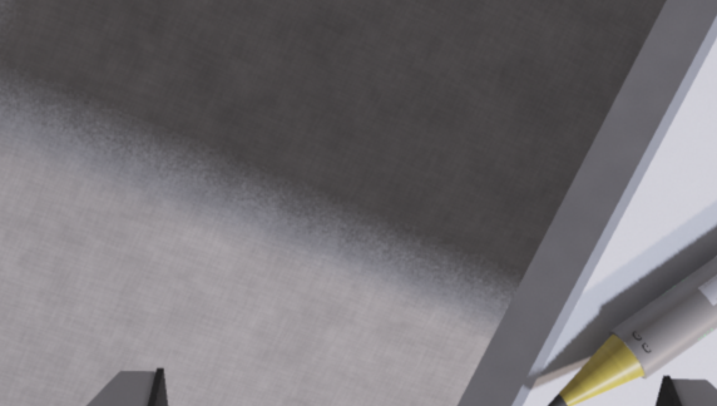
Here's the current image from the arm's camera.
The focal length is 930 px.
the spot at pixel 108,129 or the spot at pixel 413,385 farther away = The spot at pixel 413,385.
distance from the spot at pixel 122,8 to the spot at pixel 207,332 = 32cm.
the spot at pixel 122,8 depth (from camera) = 81cm.
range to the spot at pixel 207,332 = 92cm.
